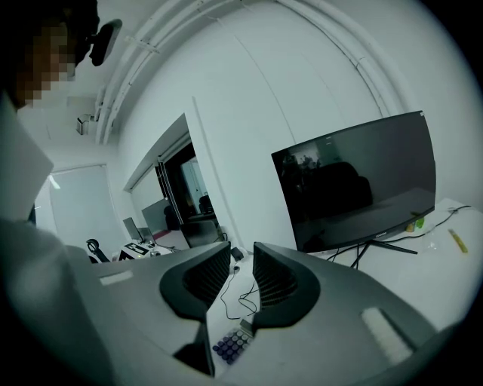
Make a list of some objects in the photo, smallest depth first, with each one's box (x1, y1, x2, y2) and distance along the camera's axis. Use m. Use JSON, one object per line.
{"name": "black office chair", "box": [164, 205, 180, 231], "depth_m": 0.588}
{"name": "black office chair", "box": [180, 220, 223, 248], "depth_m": 0.722}
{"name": "black office chair", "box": [199, 195, 214, 214], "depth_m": 1.053}

